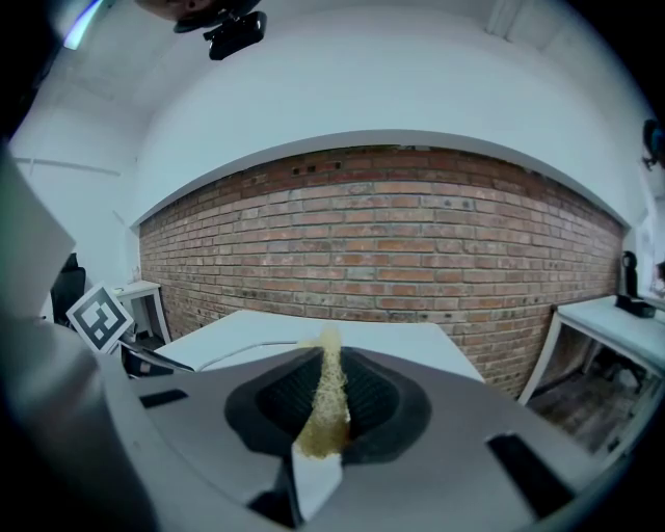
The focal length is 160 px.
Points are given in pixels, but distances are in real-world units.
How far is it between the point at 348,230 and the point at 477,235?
21.29 inches

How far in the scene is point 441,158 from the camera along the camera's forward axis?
501mm

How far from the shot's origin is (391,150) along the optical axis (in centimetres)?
54.3

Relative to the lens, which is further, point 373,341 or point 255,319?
point 255,319

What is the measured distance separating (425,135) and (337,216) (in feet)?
1.502

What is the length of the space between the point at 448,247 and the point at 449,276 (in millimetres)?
117

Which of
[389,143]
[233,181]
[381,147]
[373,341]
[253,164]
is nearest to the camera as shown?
[373,341]

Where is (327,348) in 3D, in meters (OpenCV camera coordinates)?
(-0.005, 0.062, 0.111)

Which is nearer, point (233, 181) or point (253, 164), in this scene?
point (253, 164)

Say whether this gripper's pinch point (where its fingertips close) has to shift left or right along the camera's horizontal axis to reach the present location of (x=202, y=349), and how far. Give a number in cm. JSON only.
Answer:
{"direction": "left", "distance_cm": 35.5}

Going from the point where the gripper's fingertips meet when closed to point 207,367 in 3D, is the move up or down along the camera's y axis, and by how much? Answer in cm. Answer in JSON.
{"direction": "down", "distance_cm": 18.1}

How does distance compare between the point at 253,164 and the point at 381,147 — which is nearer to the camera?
the point at 381,147

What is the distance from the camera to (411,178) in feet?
1.776

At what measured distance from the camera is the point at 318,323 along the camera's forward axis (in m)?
0.536

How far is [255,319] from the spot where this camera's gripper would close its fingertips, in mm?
555

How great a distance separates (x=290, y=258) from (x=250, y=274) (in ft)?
0.804

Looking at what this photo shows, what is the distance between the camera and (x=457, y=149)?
441 mm

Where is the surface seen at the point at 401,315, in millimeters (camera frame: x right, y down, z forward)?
(277, 198, 603)

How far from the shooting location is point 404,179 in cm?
54.8

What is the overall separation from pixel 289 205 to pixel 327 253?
0.918 feet

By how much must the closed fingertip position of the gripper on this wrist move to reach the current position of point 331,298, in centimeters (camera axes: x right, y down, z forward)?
(-0.3, 8.0, 55.1)

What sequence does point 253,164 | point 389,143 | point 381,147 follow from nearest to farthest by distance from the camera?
point 389,143
point 381,147
point 253,164

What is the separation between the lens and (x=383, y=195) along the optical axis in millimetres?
573

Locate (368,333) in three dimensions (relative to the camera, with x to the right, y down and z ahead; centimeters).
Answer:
(10.6, 20.6, 46.4)

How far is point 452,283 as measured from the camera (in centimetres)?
54.7

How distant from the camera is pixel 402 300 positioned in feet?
1.959

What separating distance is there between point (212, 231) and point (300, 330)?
79.4 centimetres
